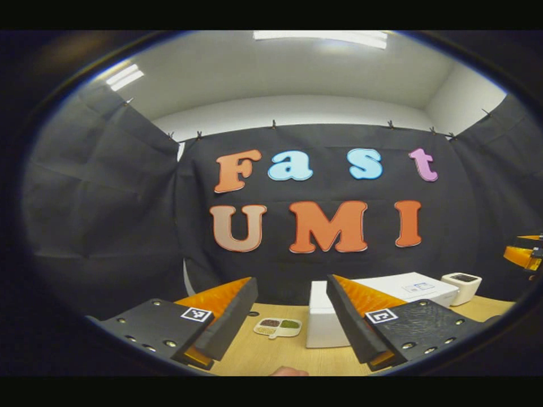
Which is nearer to us in this shot, the spot at x=373, y=217 or the spot at x=248, y=217? Reply in plain English.
The spot at x=373, y=217, I think.
Checking: how far is the spot at x=408, y=268 from my camera right now? Reply in plain English.
Approximately 557 millimeters.
distance camera the spot at x=393, y=256
Reply in plain English.
The depth is 579 millimeters.
